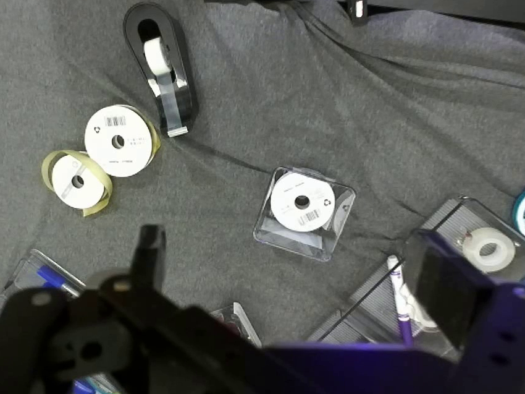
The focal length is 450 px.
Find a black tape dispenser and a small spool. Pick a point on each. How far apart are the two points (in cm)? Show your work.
Black tape dispenser: at (152, 31), depth: about 55.6 cm
Small spool: at (484, 237), depth: about 58.3 cm
Difference across the image: about 49.5 cm
Depth difference = 58.3 - 55.6 = 2.7 cm
Total distance = sqrt(difference across the image^2 + depth difference^2) = sqrt(49.5^2 + 2.7^2) = 49.6 cm
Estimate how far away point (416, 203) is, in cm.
59.9
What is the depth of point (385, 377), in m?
0.088
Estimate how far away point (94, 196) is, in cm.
67.8
